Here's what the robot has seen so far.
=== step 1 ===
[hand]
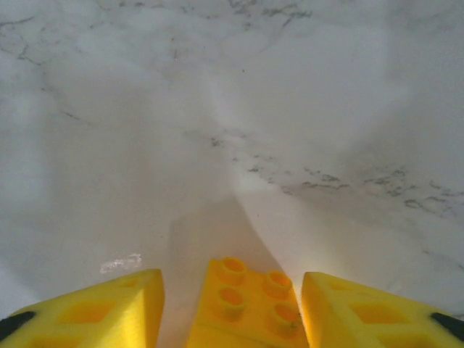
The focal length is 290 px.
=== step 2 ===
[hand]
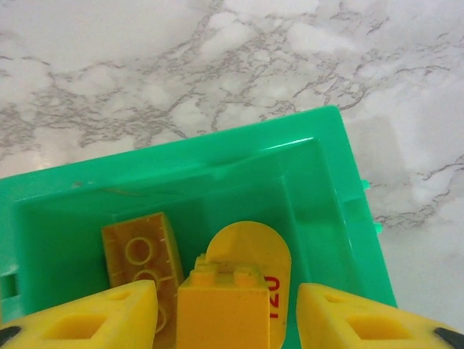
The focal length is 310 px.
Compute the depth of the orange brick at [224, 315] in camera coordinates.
4.1 inches.
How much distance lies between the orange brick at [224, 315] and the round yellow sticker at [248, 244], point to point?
1.5 inches.
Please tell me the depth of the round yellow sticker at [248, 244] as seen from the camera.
5.4 inches.
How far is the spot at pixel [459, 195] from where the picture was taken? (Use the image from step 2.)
6.8 inches.
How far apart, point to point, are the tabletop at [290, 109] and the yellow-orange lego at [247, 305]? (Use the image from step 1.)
2.4 inches.
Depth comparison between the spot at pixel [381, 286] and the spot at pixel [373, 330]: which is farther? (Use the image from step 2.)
The spot at pixel [381, 286].
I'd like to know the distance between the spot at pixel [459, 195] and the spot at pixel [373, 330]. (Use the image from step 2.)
5.6 inches.
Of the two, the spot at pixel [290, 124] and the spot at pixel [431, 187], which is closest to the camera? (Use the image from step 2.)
The spot at pixel [290, 124].
